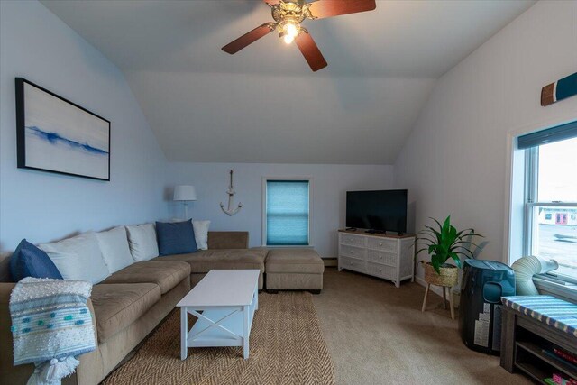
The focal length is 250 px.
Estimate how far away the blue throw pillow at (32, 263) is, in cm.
151.5
